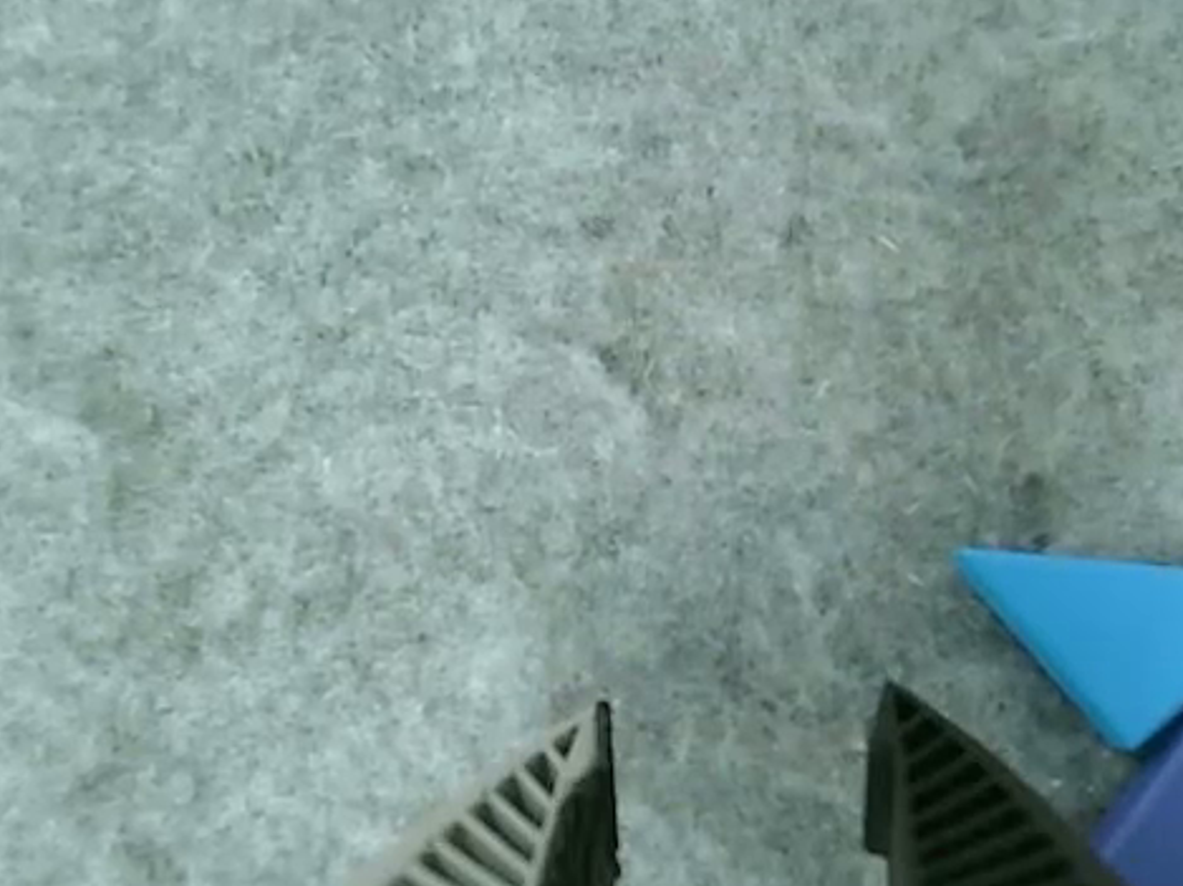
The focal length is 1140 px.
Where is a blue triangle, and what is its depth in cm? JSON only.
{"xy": [1131, 637], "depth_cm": 14.9}
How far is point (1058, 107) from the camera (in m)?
0.172
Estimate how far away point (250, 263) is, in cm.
16.4
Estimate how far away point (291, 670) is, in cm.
15.4
